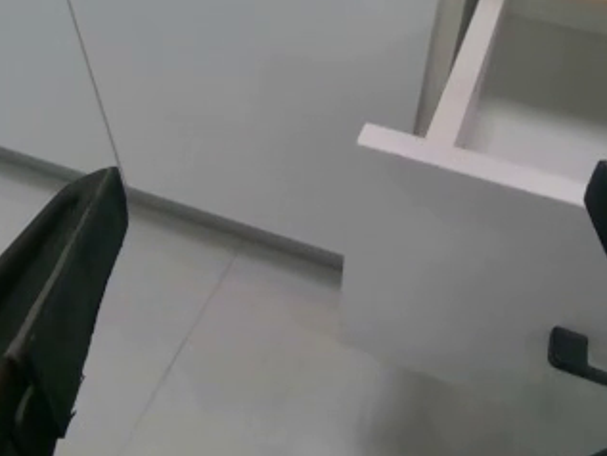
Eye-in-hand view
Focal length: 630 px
Q: In terms of depth, which comes first from the camera: point 205,363 or the drawer at 508,263?
A: the drawer at 508,263
Q: Please identify which of point 596,432 and point 558,60 is nearest the camera.
A: point 596,432
Q: How far back from the lens is point 43,152, in centimeters?
A: 91.1 centimeters
Q: How far does point 152,123 lie from the point of view of this shot, in centimeters?
A: 77.2 centimeters
